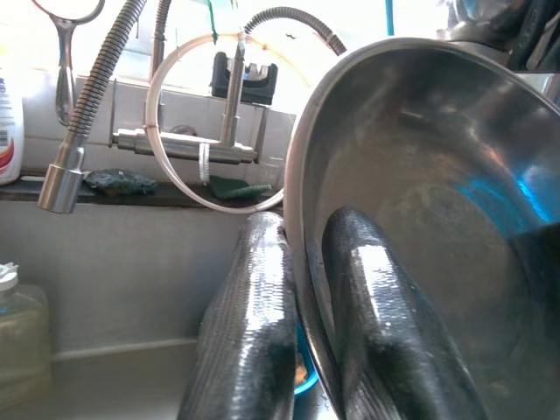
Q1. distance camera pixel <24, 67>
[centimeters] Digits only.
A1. 39.4

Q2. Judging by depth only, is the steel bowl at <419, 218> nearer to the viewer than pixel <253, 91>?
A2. yes

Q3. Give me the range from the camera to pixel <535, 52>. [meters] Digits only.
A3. 0.417

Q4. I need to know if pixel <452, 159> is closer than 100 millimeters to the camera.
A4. no

